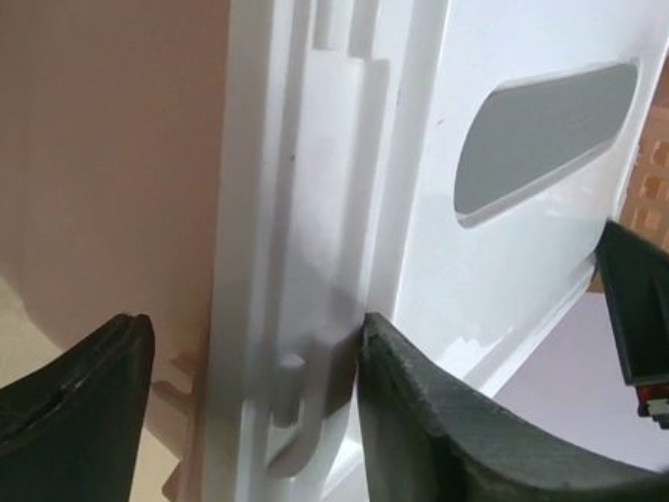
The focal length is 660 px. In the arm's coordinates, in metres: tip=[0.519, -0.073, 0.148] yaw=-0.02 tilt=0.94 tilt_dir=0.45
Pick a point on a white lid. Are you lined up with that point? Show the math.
White lid: pixel (411, 163)
Going straight down, the gripper lands at: (118, 260)
Offset right in the picture ≈ 0.020 m
Offset up in the picture ≈ 0.039 m
Picture right, in the arm's axes = (cos(yaw), sin(yaw)) = (cos(-0.02), sin(-0.02)) = (1.000, -0.020)
Picture up, in the arm's axes = (-sin(yaw), cos(yaw)) = (0.020, 1.000)
Move = offset right * picture right + offset up * picture up = 0.020 * (1.000, -0.020) + 0.039 * (0.020, 1.000) = (0.021, 0.039) m
New position = tip + move = (0.519, -0.073) + (0.021, 0.039) = (0.540, -0.034) m
Distance to move = sqrt(0.021^2 + 0.039^2) = 0.044 m
Lined up (within 0.02 m)? 0.044 >= 0.02, so no
